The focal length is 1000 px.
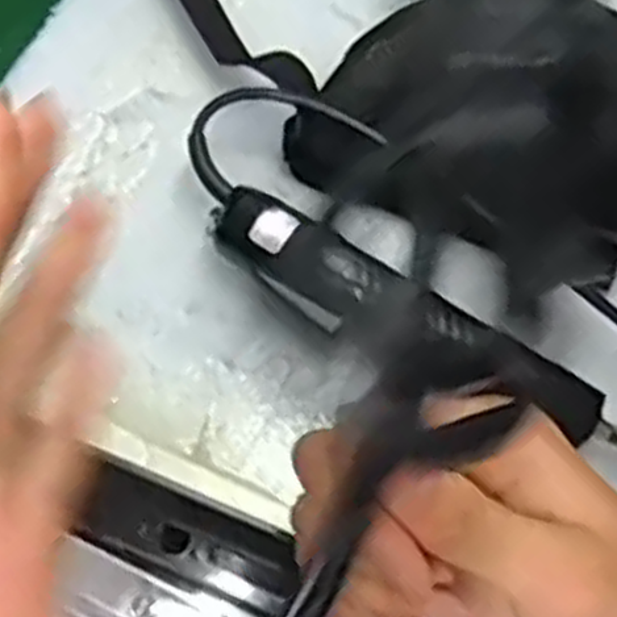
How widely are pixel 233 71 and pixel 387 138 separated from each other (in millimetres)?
99

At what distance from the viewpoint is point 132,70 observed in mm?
557

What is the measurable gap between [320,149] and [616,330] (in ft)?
0.56

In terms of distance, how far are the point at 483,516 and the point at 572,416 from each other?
0.23m

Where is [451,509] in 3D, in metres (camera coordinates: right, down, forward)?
(0.036, 0.051, 0.267)

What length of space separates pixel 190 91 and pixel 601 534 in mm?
359

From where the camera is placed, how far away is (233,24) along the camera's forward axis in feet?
1.91

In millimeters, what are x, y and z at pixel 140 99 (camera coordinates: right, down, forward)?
(-95, -118, 552)

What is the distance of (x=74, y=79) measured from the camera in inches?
21.81

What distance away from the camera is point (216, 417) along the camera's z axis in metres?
0.48

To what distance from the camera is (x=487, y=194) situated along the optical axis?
51.1cm

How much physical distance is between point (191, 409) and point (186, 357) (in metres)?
0.03

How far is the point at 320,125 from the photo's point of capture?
0.52 metres

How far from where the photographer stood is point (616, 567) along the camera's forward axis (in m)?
0.28

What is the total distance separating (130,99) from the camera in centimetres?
55.1

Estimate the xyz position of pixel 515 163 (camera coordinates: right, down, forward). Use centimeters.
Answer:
(10.1, -7.2, 50.6)

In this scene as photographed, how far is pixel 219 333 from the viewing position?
0.51 metres
